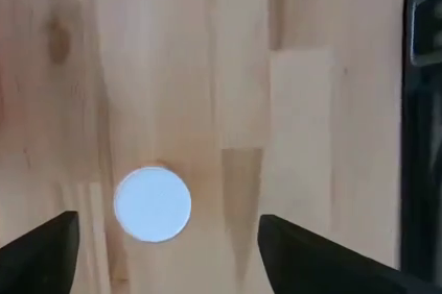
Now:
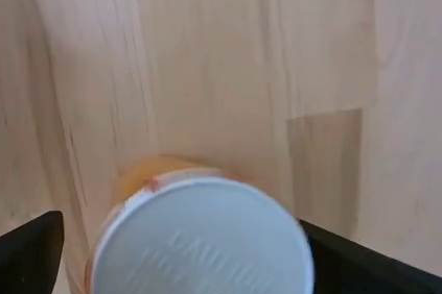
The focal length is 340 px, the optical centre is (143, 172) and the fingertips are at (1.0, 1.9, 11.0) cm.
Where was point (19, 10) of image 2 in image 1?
[97, 89]
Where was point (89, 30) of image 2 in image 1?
[126, 99]
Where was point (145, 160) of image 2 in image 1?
[148, 162]
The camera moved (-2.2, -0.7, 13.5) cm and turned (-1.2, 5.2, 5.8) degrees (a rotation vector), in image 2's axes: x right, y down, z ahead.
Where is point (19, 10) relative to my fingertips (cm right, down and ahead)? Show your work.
In image 1: (97, 89)
Lens distortion: small
Without the rotation = (97, 89) rotated by (1.2, -5.2, -5.8) degrees = (56, 87)
Shift in y = 87 - 10 = 77 px
Pixels from centre = 87 - 172 = -85 px
Depth = (focal length * move down - pixels from centre * move ahead) / shift = (340 * (-0.7) - (-85) * 13.5) / 77 = (-238 - (-1147.5)) / 77 = 909.5 / 77 = 11.8 cm
Right of the camera = (x - centre x) * depth / focal length = (19 - 143) * 11.8 / 340 = -4.3 cm
Down from the camera = (y - centre y) * depth / focal length = (10 - 172) * 11.8 / 340 = -5.6 cm
Offset = (right, down, depth) - fingertips = (-4.3, -5.6, 11.8) - (1.0, 1.9, 11.0) = (-5.3, -7.5, 0.8) cm
Between the fingers? no
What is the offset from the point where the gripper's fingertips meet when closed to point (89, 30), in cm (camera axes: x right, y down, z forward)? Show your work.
In image 1: (126, 99)
Lens distortion: small
Without the rotation = (126, 99) rotated by (1.2, -5.2, -5.8) degrees = (87, 94)
Shift in y = 94 - 30 = 64 px
Pixels from centre = 94 - 172 = -78 px
Depth = (focal length * move down - pixels from centre * move ahead) / shift = (340 * (-0.7) - (-78) * 13.5) / 64 = (-238 - (-1053)) / 64 = 815 / 64 = 12.7 cm
Right of the camera = (x - centre x) * depth / focal length = (89 - 143) * 12.7 / 340 = -2.0 cm
Down from the camera = (y - centre y) * depth / focal length = (30 - 172) * 12.7 / 340 = -5.3 cm
Offset = (right, down, depth) - fingertips = (-2.0, -5.3, 12.7) - (1.0, 1.9, 11.0) = (-3.0, -7.2, 1.7) cm
Between the fingers? no
